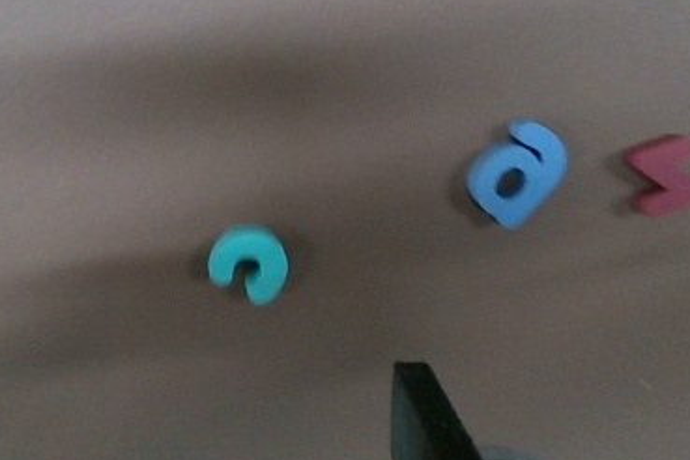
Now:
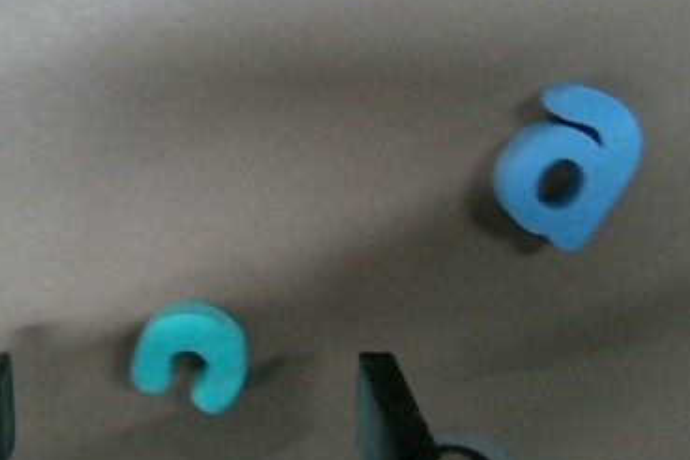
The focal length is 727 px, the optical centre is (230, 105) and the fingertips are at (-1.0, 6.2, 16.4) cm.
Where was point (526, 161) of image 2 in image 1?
[492, 166]
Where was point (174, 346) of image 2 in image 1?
[240, 252]
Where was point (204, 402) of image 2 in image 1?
[255, 296]
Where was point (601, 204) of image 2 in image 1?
[533, 201]
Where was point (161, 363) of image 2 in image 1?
[231, 263]
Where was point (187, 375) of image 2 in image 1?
[243, 275]
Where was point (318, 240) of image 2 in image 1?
[345, 195]
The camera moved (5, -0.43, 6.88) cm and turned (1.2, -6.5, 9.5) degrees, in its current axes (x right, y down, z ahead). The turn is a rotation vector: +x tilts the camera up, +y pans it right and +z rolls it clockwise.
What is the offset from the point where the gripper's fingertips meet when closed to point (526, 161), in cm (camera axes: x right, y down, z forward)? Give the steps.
Same point in image 1: (492, 166)
Lens distortion: small
Corrected for the turn = (492, 166) rotated by (-1.2, 6.5, -9.5) degrees = (598, 131)
Parallax in x = 598 − 526 = 72 px
Pixels from centre = 598 − 230 = 368 px
Depth = (focal length × move right − pixels from centre × move ahead) ÷ parallax = (727 × 5 − 368 × 6.88) ÷ 72 = (3635 − 2531.84) ÷ 72 = 1103.16 ÷ 72 = 15.3 cm
Right of the camera = (x − centre x) × depth ÷ focal length = (526 − 230) × 15.3 ÷ 727 = 6.2 cm
Down from the camera = (y − centre y) × depth ÷ focal length = (161 − 105) × 15.3 ÷ 727 = 1.2 cm
Offset = (right, down, depth) − fingertips = (6.2, 1.2, 15.3) − (-1.0, 6.2, 16.4) = (7.2, -5.0, -1.1) cm
Is that point where the fingertips would close? no
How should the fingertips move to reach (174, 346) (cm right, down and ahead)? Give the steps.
Same point in image 1: (240, 252)
Lens distortion: small
Corrected for the turn = (240, 252) rotated by (-1.2, 6.5, -9.5) degrees = (349, 259)
Parallax in x = 349 − 174 = 175 px
Pixels from centre = 349 − 230 = 119 px
Depth = (focal length × move right − pixels from centre × move ahead) ÷ parallax = (727 × 5 − 119 × 6.88) ÷ 175 = (3635 − 818.72) ÷ 175 = 2816.28 ÷ 175 = 16.1 cm
Right of the camera = (x − centre x) × depth ÷ focal length = (174 − 230) × 16.1 ÷ 727 = -1.2 cm
Down from the camera = (y − centre y) × depth ÷ focal length = (346 − 105) × 16.1 ÷ 727 = 5.3 cm
Offset = (right, down, depth) − fingertips = (-1.2, 5.3, 16.1) − (-1.0, 6.2, 16.4) = (-0.2, -0.9, -0.3) cm
Is that point where the fingertips would close? yes
